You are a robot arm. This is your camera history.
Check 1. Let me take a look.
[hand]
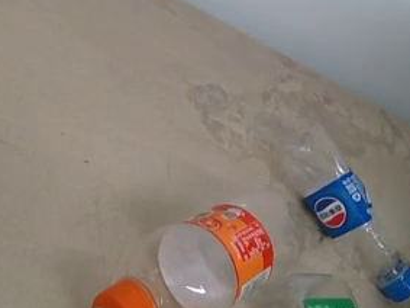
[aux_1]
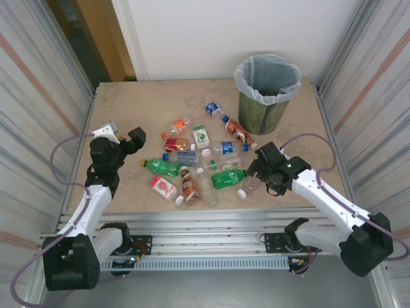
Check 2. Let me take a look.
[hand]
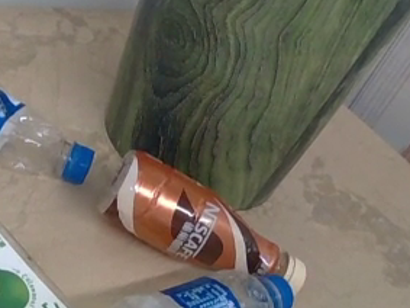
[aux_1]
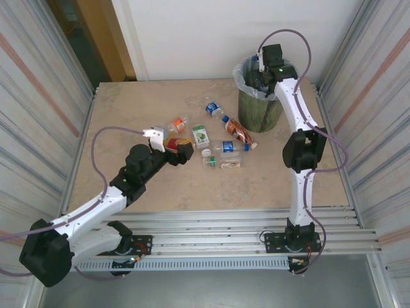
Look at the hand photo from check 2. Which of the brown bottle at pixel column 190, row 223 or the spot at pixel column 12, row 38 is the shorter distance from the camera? The brown bottle at pixel column 190, row 223 is closer.
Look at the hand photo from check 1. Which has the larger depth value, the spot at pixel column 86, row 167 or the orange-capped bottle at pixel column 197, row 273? Probably the spot at pixel column 86, row 167.
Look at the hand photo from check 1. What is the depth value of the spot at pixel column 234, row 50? It's about 59.6 centimeters away.
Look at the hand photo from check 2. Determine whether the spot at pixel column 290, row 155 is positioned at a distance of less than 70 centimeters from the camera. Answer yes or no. yes
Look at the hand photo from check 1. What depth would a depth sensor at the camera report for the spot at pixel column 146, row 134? I'd say 43.2 centimeters.
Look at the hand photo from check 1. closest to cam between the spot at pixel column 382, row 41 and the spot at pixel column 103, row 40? Pretty sure it's the spot at pixel column 103, row 40.
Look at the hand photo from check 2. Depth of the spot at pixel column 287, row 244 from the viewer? About 51.5 centimeters.
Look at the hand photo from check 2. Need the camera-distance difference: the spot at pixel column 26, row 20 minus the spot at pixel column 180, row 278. The spot at pixel column 26, row 20 sits 19.3 centimeters further back.
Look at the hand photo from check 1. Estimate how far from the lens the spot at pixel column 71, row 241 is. Around 33.3 centimeters.
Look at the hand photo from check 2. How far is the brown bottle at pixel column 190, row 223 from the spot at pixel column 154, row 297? Roughly 8.5 centimeters.
